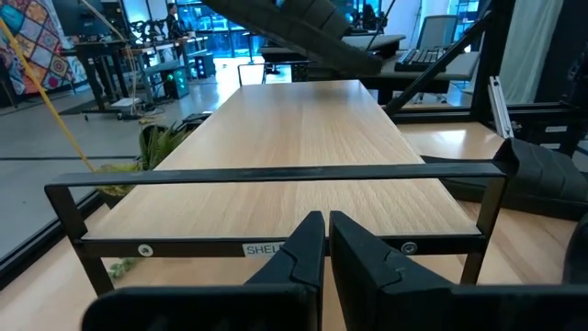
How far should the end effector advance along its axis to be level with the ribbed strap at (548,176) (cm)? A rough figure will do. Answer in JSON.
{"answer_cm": 25}

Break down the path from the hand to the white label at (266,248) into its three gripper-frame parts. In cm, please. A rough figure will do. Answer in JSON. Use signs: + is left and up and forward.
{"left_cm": 2, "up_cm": -3, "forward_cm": 2}

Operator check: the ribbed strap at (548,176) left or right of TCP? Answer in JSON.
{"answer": "right"}

